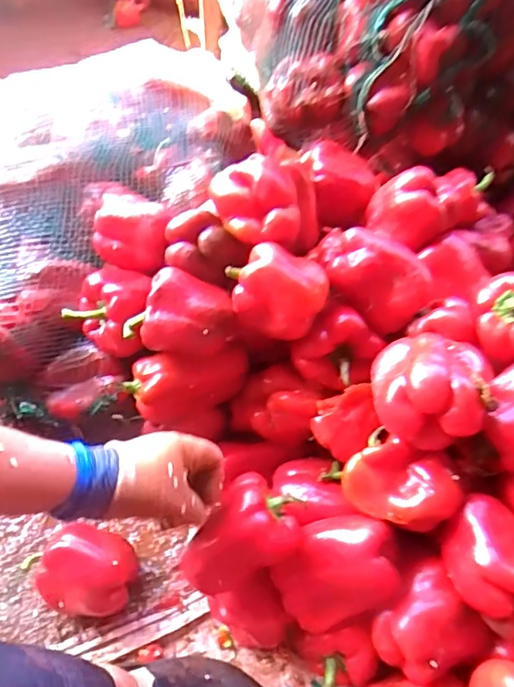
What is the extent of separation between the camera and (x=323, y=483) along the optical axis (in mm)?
598

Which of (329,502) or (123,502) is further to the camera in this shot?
(329,502)

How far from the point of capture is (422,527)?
512 millimetres

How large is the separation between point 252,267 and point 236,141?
354 millimetres

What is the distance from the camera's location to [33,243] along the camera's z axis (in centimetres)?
67.4

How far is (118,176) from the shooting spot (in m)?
0.751

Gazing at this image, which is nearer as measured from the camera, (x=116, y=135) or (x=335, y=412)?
(x=335, y=412)

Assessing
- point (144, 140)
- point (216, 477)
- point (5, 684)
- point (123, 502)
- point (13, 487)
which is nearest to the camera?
point (5, 684)

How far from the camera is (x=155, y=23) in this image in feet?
5.099

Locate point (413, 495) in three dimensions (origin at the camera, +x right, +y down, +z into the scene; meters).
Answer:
(0.151, 0.147, 0.519)

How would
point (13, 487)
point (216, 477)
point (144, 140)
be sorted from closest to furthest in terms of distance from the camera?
point (13, 487)
point (216, 477)
point (144, 140)

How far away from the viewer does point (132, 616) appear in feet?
1.998

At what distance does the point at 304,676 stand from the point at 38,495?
14.74 inches

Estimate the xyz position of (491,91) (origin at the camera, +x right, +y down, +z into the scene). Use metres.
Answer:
(0.360, -0.385, 0.825)

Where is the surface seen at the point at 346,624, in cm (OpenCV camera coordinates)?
(8.9, 28.0, 53.2)

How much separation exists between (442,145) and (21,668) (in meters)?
0.771

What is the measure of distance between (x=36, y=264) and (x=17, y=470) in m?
0.355

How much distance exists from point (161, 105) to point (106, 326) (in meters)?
0.382

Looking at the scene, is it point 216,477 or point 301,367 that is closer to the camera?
point 216,477

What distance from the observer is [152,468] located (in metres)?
0.446

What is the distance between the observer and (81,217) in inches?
27.43

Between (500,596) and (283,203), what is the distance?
17.03 inches

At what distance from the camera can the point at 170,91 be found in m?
0.843
